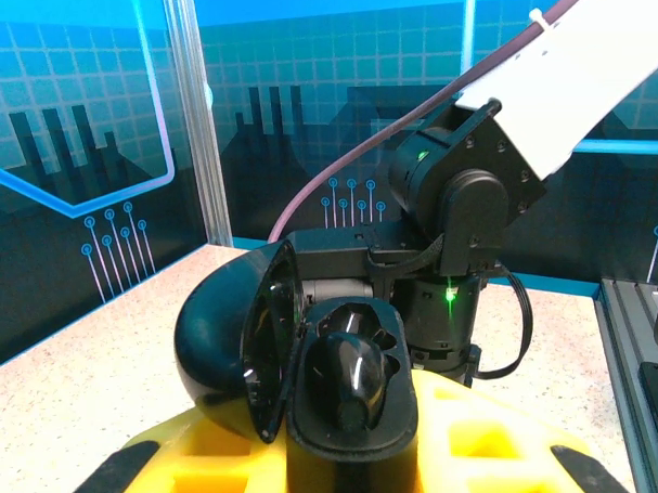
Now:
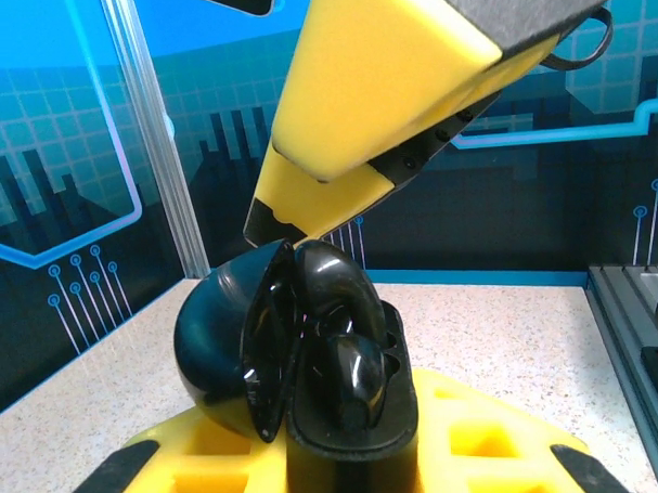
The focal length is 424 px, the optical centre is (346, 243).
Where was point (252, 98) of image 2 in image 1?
[291, 76]
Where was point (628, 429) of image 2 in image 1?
[614, 435]
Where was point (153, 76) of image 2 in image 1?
[198, 44]
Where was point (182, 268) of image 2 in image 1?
[206, 233]
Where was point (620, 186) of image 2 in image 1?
[644, 204]
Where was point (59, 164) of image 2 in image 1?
[103, 121]
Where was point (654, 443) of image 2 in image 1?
[637, 451]
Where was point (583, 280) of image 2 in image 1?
[594, 291]
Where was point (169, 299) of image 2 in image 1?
[191, 262]
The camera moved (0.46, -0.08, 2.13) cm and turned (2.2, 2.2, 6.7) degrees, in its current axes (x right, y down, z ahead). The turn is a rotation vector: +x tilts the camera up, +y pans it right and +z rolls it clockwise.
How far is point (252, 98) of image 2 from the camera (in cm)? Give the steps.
In image 1: (291, 76)
Lens distortion: small
Corrected for the turn = (291, 76) rotated by (-2.2, -2.2, -6.7) degrees = (257, 102)
Disparity in x = 257 - 252 = 5 px, too small to triangulate
Depth by eye ≈ 71.5 cm
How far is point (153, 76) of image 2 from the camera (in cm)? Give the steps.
In image 1: (198, 44)
Lens distortion: small
Corrected for the turn = (198, 44) rotated by (-2.2, -2.2, -6.7) degrees = (161, 80)
Disparity in x = 161 - 153 = 8 px, too small to triangulate
Depth by eye ≈ 74.8 cm
